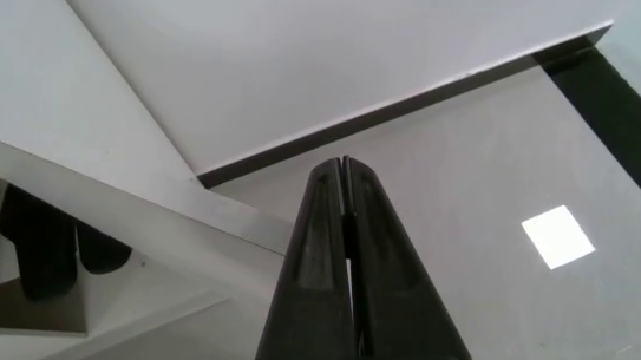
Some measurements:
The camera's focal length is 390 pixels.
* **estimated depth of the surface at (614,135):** 1032 mm
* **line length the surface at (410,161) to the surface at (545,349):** 531 mm
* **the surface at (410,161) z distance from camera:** 1026 mm
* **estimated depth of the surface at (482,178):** 1003 mm
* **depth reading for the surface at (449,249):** 939 mm
